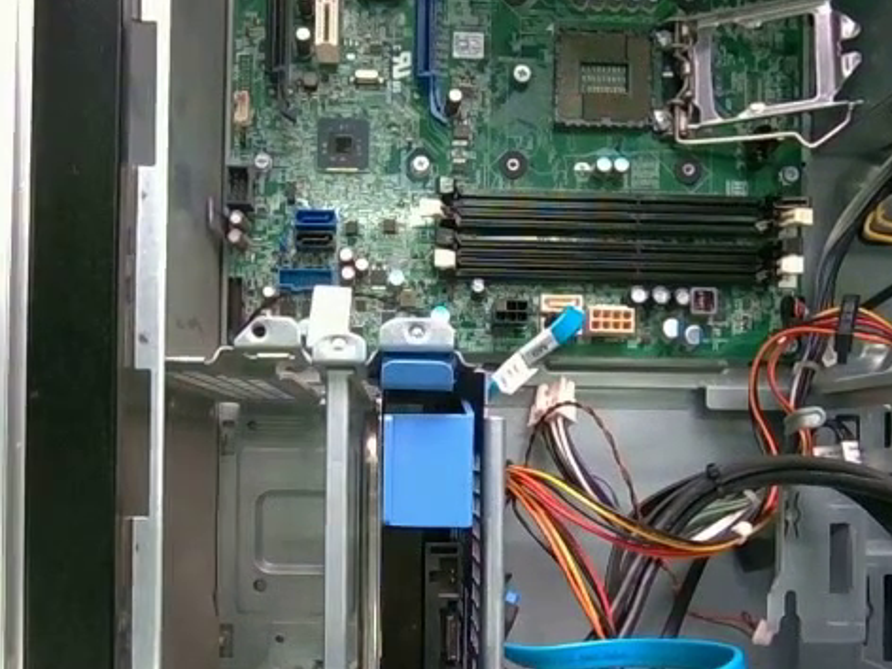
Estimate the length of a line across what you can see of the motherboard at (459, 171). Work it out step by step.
Physical span ≈ 24.1 cm
Endpoints: (227, 171), (802, 171)
Span in the image = 802 - 227 = 575 px
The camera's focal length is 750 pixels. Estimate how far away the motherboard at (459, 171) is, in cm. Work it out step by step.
Distance = focal length × physical span / span in the image = 750 × 24.1 / 575 = 31.4 cm
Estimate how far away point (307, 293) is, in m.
0.309
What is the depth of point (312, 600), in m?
0.323
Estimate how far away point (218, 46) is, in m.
0.298
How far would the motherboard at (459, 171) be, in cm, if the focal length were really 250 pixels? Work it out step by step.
Distance = focal length × physical span / span in the image = 250 × 24.1 / 575 = 10.5 cm
